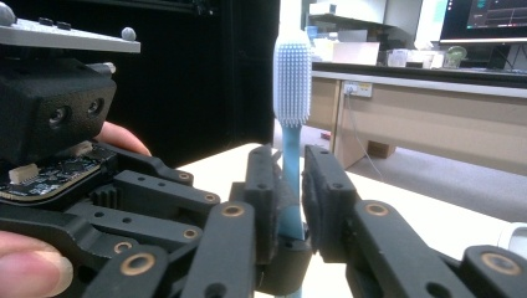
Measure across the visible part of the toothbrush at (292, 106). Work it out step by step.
True size ≈ 7.8 cm
Edges: (292, 30), (292, 237)
Apparent size = 237 - 30 = 207 px
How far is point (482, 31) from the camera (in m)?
1.46
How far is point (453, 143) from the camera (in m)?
1.34
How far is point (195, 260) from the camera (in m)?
0.05
